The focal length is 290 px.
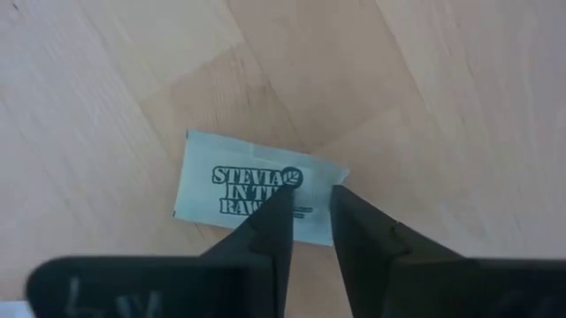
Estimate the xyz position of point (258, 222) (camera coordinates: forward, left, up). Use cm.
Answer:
(7.5, 0.6, -1.6)

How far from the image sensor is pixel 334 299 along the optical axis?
0.113 m

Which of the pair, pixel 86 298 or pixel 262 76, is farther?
pixel 262 76

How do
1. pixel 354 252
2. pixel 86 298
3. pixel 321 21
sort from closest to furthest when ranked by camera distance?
pixel 86 298 < pixel 354 252 < pixel 321 21

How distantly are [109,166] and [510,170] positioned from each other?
15.1cm

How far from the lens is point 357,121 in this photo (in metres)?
0.105

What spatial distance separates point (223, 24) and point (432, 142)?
0.087 meters

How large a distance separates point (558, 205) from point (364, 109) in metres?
0.084

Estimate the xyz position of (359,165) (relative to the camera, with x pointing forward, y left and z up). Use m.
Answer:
(0.107, -0.029, -0.002)

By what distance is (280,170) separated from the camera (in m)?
0.106

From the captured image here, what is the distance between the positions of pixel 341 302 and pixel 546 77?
113mm

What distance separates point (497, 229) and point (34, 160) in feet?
0.585

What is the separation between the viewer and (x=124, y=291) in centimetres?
3.6

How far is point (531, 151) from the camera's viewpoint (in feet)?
0.349

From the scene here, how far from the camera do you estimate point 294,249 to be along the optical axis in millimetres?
111

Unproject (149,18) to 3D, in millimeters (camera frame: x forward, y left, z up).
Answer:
(101, 47, 50)

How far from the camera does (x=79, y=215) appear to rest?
10.9 cm

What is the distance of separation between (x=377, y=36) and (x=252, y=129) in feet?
0.182

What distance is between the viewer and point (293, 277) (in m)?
0.112

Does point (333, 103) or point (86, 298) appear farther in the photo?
point (333, 103)

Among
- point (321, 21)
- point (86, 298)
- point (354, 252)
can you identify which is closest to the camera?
point (86, 298)

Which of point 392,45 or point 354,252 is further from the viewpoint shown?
point 392,45

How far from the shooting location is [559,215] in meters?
0.109
